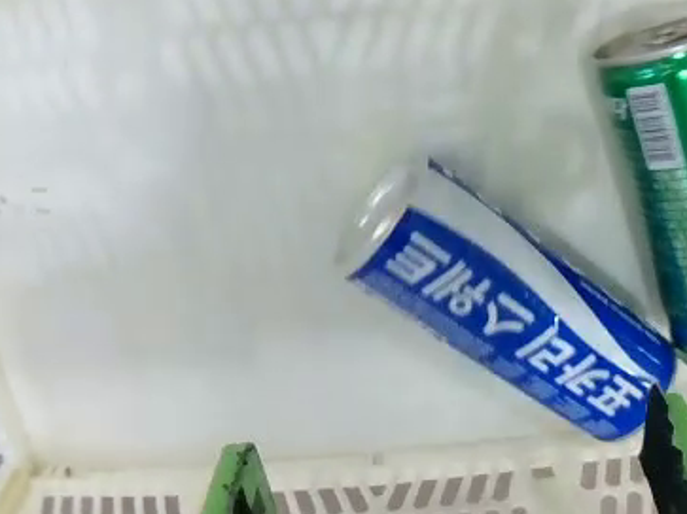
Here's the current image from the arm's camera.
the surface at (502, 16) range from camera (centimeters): 23.6
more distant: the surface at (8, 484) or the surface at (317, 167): surface at (8, 484)
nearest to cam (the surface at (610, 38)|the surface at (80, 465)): surface at (610, 38)
